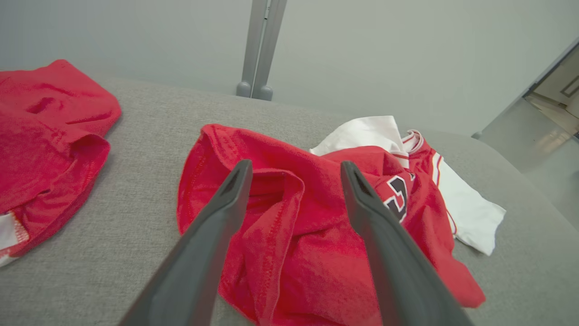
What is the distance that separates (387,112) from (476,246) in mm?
617

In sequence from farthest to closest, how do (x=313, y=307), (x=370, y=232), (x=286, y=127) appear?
1. (x=286, y=127)
2. (x=313, y=307)
3. (x=370, y=232)

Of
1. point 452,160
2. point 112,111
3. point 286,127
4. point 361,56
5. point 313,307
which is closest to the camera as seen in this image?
point 313,307

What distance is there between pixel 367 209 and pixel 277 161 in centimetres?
10.2

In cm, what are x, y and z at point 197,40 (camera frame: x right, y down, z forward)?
(-22.9, -28.9, 54.5)

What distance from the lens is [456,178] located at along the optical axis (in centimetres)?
34.6

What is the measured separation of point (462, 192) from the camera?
0.328 metres

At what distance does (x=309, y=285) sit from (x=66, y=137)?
22.5cm

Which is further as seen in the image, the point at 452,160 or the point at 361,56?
the point at 361,56

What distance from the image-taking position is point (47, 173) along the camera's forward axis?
172mm

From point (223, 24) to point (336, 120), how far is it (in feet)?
1.234

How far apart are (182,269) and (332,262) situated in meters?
0.125

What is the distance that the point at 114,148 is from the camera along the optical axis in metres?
0.217

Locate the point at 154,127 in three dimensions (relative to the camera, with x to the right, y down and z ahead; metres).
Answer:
(-0.156, -0.033, 0.252)

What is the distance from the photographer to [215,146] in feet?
0.559

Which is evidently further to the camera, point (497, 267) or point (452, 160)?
point (452, 160)

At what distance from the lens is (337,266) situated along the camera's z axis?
157mm

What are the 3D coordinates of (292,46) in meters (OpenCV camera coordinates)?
(0.009, -0.292, 0.588)

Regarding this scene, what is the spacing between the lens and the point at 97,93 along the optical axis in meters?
0.258

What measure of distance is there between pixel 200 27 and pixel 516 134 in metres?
2.898

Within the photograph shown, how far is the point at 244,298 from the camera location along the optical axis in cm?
15.1

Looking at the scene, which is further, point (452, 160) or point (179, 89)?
point (452, 160)

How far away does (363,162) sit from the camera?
0.191m
